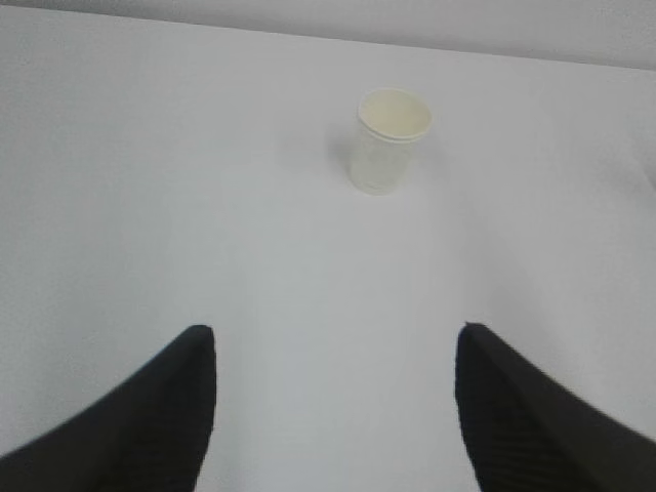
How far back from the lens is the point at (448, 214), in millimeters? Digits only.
521
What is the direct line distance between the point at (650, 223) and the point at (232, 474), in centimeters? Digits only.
50.5
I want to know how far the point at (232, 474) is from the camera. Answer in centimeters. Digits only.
33.7
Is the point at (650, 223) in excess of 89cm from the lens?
No
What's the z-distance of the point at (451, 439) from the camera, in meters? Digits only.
0.376
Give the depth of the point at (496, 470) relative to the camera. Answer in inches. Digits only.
3.6
